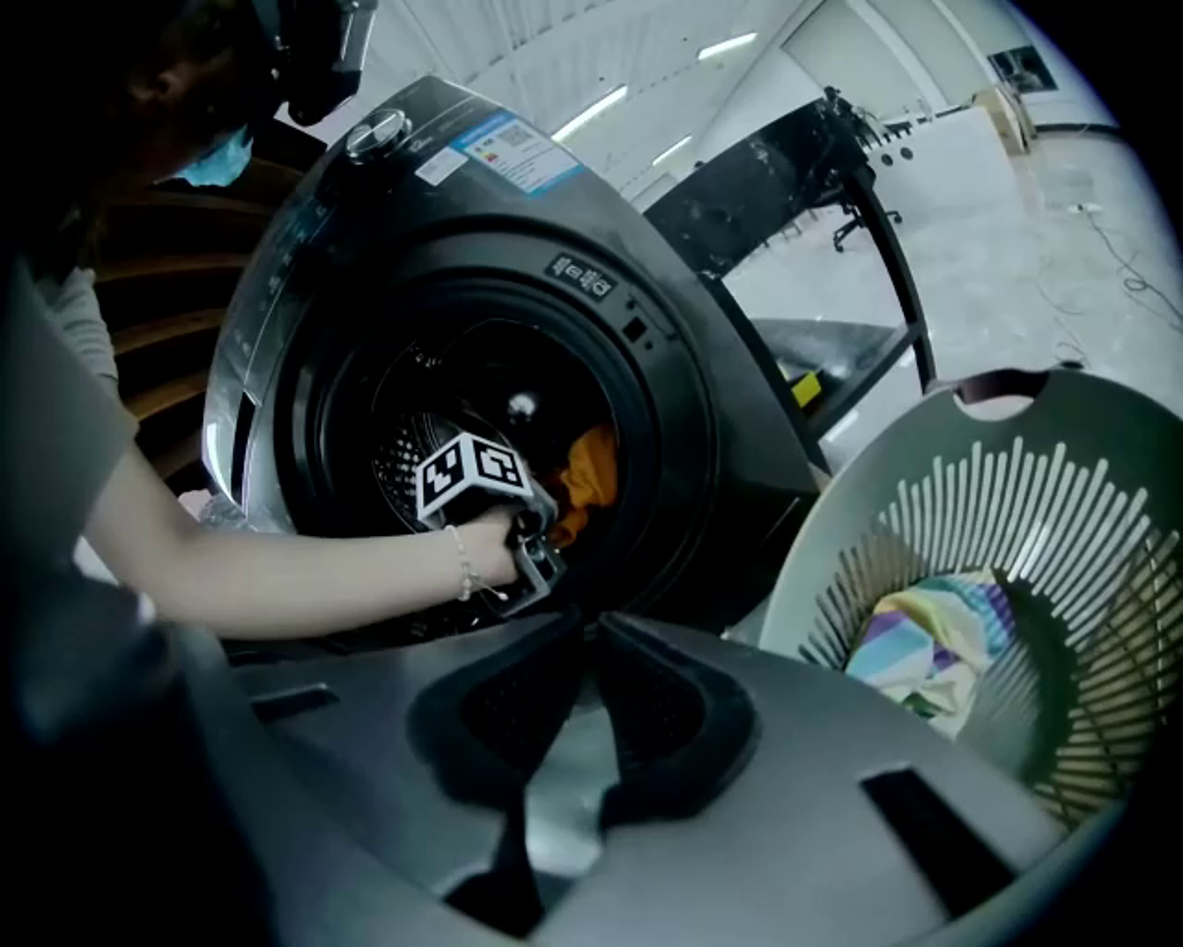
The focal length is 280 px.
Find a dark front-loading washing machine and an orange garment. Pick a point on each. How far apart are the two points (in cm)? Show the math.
Dark front-loading washing machine: at (450, 278), depth ≈ 19.2 cm
Orange garment: at (588, 478), depth ≈ 35.2 cm
Offset across the image ≈ 20.7 cm
Depth offset = 35.2 − 19.2 = 16.0 cm
Distance = √(offset across the image² + depth offset²) = √(20.7² + 16.0²) = 26.2 cm
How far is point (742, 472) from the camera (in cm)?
30.7
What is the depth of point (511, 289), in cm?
20.6
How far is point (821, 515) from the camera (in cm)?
15.5
